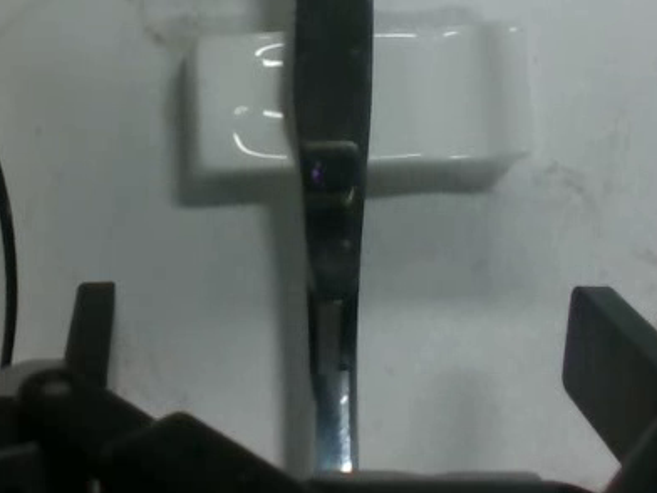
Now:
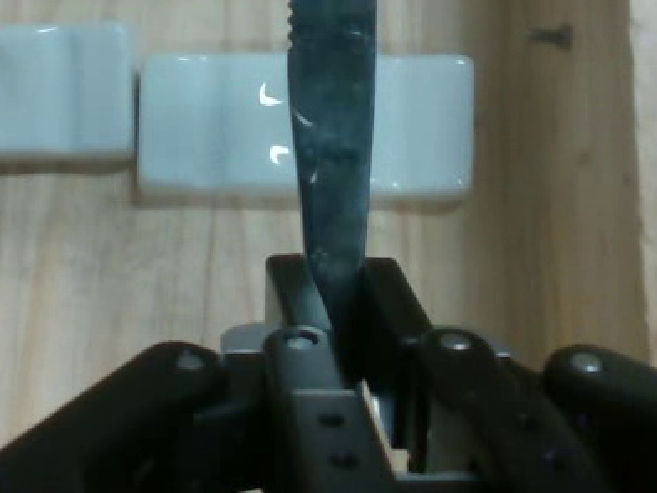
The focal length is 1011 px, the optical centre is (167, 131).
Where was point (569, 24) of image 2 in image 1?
out of view
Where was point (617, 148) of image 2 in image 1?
out of view
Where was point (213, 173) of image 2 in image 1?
out of view
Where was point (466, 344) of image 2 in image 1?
on the gripper
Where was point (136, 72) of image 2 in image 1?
out of view
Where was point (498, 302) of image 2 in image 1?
out of view
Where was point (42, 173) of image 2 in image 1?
out of view
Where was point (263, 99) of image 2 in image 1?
out of view
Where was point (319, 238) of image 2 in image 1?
moved
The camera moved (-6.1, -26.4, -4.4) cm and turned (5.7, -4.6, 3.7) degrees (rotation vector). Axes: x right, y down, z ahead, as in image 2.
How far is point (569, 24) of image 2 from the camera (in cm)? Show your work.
Same point in image 1: out of view, so can't triangulate
Estimated depth ≈ 29.9 cm
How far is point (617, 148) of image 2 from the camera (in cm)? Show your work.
Same point in image 1: out of view, so can't triangulate
Estimated depth ≈ 25.4 cm
